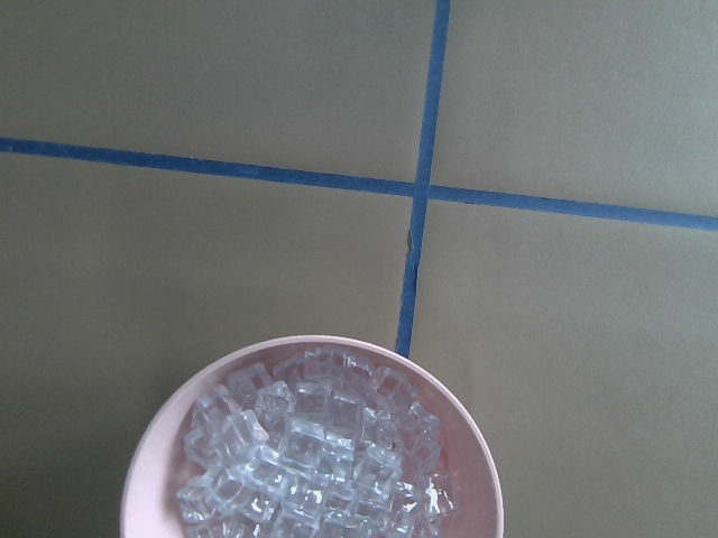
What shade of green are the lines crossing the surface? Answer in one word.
Blue
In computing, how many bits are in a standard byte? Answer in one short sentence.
A standard byte has eight bits.
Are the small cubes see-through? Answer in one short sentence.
Yes, the small cubes are transparent.
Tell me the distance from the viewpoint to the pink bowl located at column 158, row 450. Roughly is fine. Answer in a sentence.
The pink bowl located at column 158, row 450 sits 0.29 m from the camera.
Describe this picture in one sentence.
A round pink container filled with clear, ice-like cubes sits on a brownish-grey surface marked with crossing blue lines.
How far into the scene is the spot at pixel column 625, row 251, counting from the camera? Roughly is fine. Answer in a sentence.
The distance from the camera to the spot at pixel column 625, row 251 comes out to 0.37 m.
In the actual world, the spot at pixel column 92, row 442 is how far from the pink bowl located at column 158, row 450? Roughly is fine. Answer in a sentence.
The distance from the spot at pixel column 92, row 442 to the pink bowl located at column 158, row 450 is 0.11 m.
